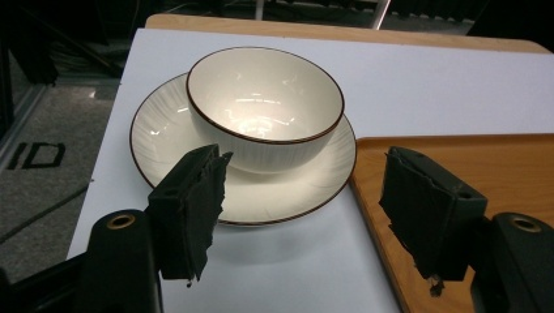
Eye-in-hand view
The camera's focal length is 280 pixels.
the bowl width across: 10.8 cm
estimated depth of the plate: 21.7 cm
